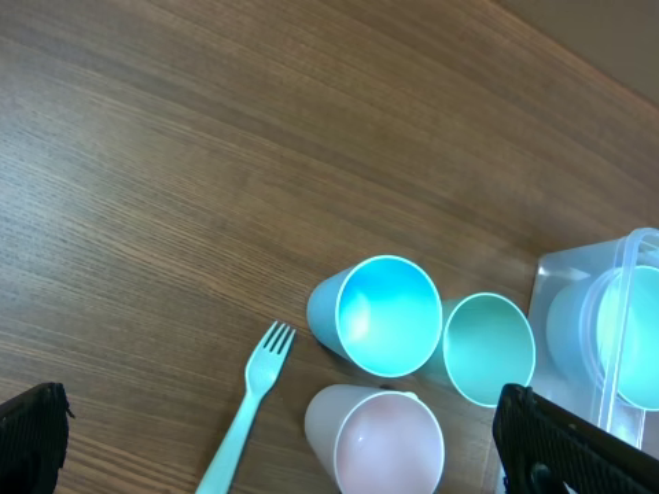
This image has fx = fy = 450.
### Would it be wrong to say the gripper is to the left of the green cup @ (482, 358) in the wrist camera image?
no

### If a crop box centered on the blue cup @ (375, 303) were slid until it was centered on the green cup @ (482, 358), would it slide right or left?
right

